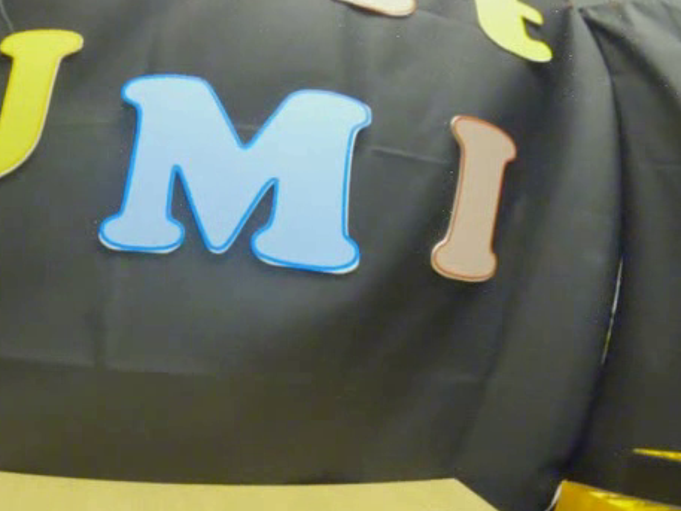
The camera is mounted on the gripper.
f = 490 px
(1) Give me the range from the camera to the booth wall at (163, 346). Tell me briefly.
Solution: That's 591 mm.
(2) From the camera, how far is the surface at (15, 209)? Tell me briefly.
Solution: Roughly 516 mm.
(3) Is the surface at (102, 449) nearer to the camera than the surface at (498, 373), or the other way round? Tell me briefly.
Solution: That's the surface at (102, 449).
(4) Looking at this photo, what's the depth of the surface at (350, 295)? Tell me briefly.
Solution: I'd estimate 691 mm.
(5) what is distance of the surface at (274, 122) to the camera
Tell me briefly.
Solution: Estimated at 640 mm.
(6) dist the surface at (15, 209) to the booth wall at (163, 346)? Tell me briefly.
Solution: 293 mm or so.
